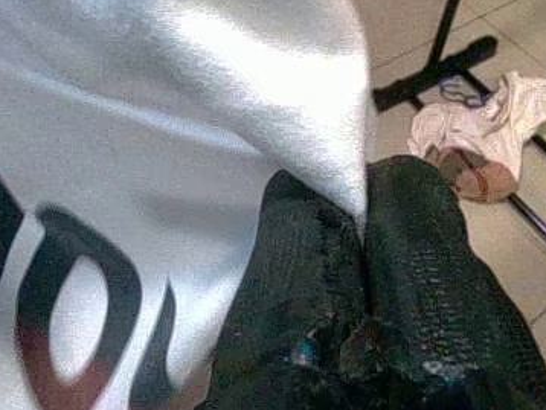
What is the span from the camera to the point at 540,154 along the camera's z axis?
1.045m

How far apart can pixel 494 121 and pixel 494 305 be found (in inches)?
41.24

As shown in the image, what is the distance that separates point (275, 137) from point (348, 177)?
10 millimetres

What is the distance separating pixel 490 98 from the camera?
42.98 inches

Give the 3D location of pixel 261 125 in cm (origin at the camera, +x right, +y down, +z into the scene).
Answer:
(-0.1, -1.0, 7.4)

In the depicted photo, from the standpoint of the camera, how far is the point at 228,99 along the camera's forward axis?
0.239 feet

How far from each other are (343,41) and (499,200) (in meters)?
0.982

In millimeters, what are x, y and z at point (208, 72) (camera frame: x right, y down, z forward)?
(-7, -15, 71)

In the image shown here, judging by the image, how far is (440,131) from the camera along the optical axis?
3.368ft

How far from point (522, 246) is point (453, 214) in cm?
96.8

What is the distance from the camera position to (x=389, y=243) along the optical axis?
6.9 centimetres

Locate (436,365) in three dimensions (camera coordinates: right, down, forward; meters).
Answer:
(0.016, 0.015, 0.059)

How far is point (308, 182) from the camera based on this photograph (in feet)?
0.248

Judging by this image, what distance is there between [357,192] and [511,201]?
0.999 metres

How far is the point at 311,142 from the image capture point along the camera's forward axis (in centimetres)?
7.4

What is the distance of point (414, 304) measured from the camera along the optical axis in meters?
0.063

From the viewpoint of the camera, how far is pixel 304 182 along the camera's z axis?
0.245 ft

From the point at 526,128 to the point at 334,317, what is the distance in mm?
1074
